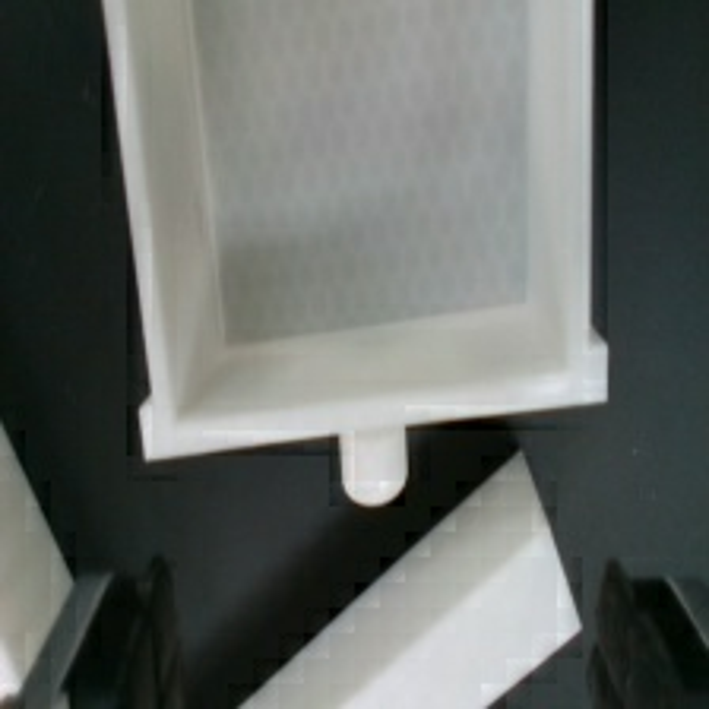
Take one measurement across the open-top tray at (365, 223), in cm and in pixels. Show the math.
Physical size ≈ 10.5 cm
Edge pixels: (134, 257), (589, 240)
Apparent size = √((589 − 134)² + (257 − 240)²) = 455 px
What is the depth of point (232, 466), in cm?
17.0
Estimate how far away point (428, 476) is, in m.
0.166
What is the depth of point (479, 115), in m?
0.149
